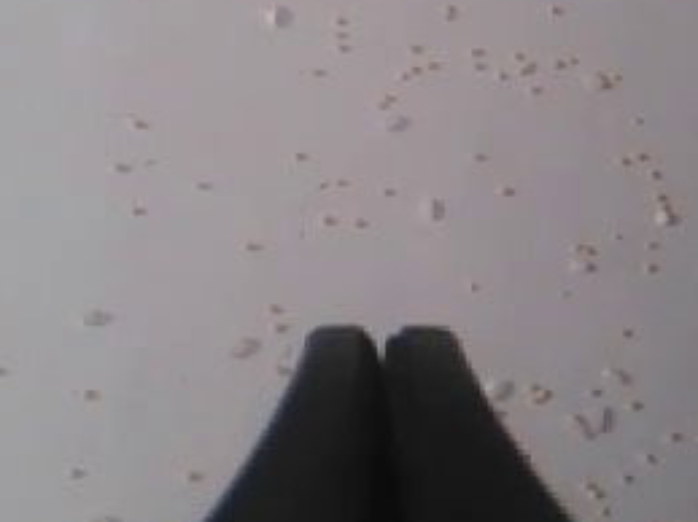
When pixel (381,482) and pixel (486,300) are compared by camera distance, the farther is pixel (486,300).
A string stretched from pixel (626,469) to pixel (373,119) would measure 0.085 meters.
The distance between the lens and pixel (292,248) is 0.261 meters.
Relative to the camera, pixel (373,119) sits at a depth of 0.265 meters.
